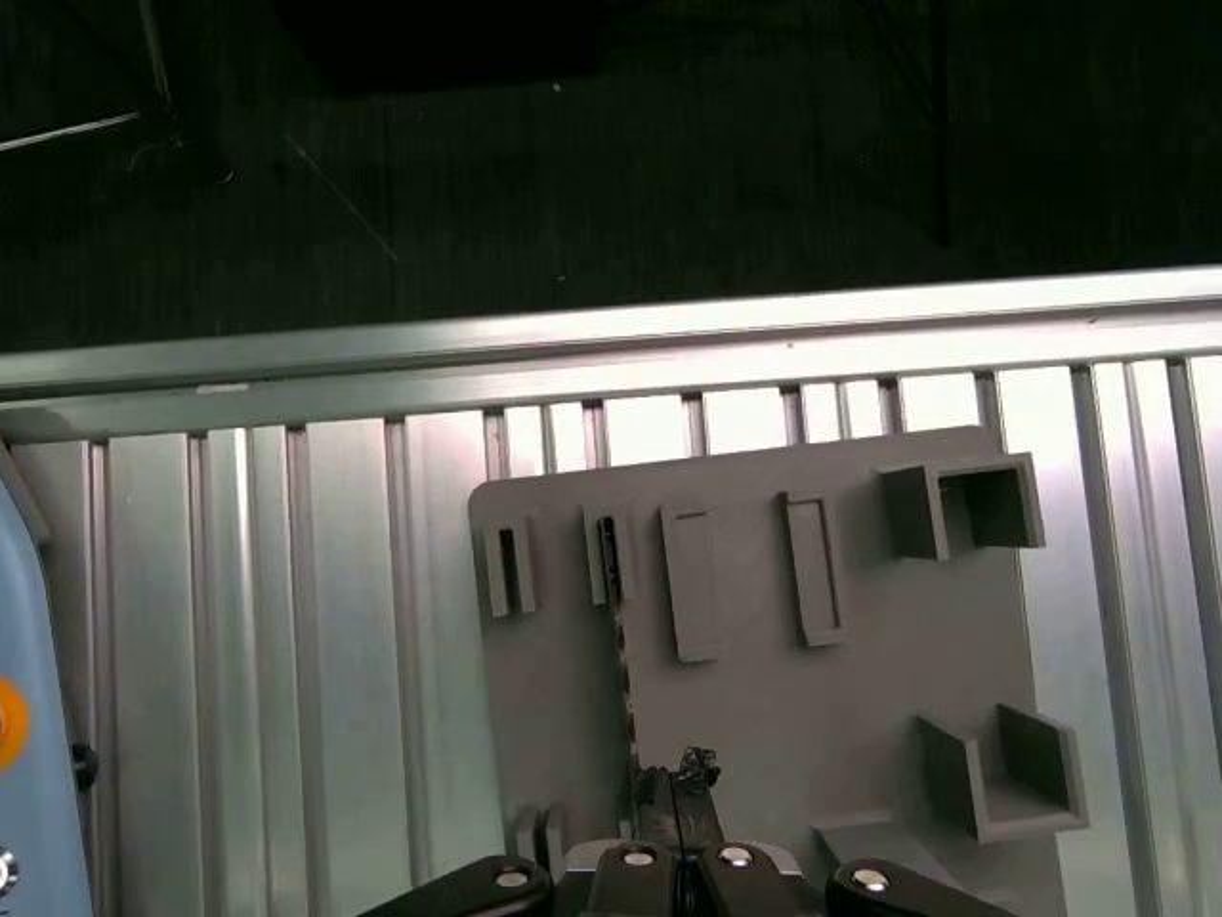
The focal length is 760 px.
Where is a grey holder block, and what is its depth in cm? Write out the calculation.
Position in the image: (1020, 797)
Edges: (926, 784), (1077, 762)
Apparent size = sqrt((1077 - 926)**2 + (784 - 762)**2) = 153 px
Real size ~ 5.3 cm
Depth = focal length * real size / apparent size = 760 * 5.3 / 153 = 26.3 cm
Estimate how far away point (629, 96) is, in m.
1.18
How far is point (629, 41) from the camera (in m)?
1.19
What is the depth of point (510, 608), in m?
0.28
